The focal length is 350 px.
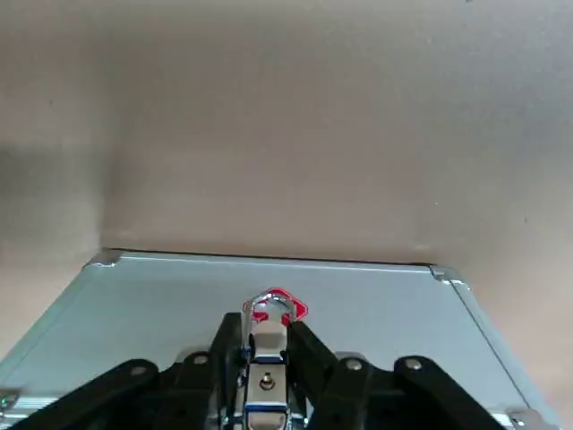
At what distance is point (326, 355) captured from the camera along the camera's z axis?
113 mm

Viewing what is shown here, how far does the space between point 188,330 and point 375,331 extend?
96 mm

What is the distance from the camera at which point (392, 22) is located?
0.565 feet

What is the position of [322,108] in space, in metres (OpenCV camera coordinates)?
(0.019, -0.062, 0.193)

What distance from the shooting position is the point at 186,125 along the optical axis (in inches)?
7.79

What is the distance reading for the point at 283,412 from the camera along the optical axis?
0.423 feet

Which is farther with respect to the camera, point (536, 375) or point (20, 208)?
point (536, 375)

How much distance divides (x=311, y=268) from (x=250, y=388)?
0.339 feet

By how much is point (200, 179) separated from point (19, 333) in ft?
0.699

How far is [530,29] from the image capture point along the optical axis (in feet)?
0.567

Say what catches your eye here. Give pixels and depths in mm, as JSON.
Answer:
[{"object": "metal latch", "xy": [267, 381], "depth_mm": 138}]

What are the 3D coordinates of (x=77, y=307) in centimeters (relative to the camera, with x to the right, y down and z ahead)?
(-11.3, 4.7, 18.4)

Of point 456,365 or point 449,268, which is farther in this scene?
point 449,268

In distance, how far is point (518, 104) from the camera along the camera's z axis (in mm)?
190

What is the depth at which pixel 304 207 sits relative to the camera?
22.3cm

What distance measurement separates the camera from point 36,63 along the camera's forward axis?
0.599ft

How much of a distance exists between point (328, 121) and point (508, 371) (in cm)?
15.5

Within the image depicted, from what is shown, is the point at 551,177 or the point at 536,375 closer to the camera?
the point at 551,177
